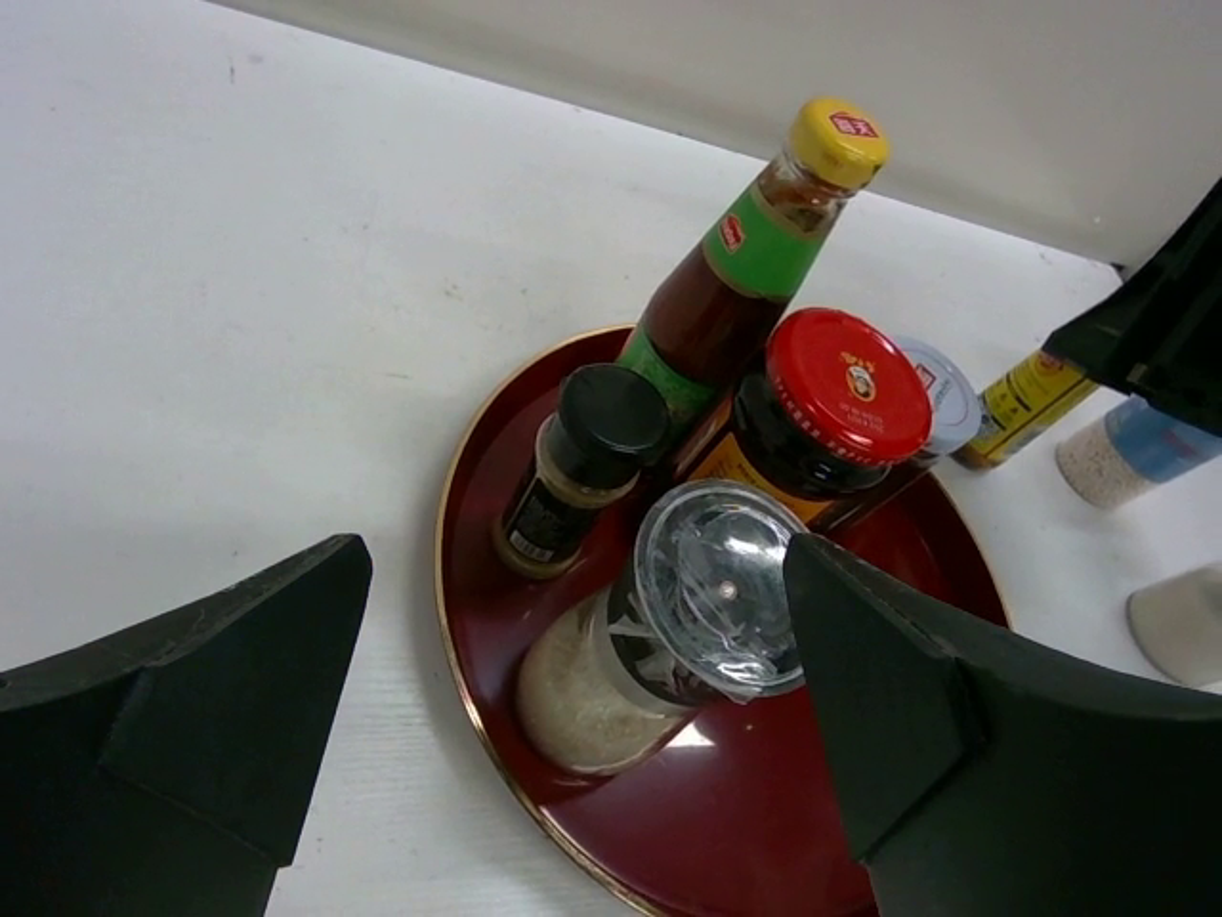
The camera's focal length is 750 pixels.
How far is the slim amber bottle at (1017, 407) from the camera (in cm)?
44.1
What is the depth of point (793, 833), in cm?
31.2
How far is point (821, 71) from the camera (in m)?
0.561
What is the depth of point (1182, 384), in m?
0.327
